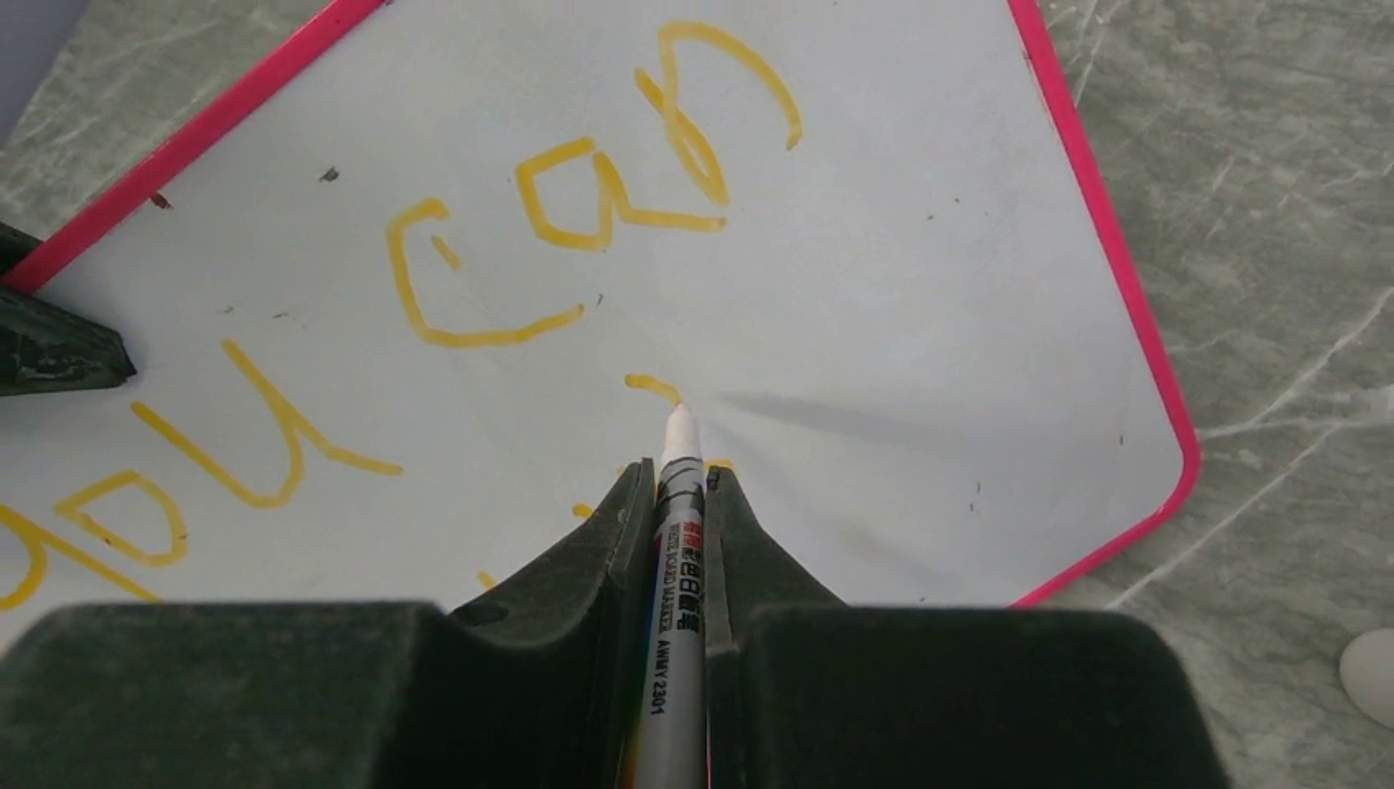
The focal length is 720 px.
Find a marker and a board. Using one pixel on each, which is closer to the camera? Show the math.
Marker: at (669, 732), depth ≈ 8.1 cm
Board: at (525, 206), depth ≈ 17.5 cm
Compare the depths: 8.1 < 17.5
Answer: marker
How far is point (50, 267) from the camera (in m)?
0.161
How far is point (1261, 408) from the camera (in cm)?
27.7
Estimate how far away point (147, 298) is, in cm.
16.8
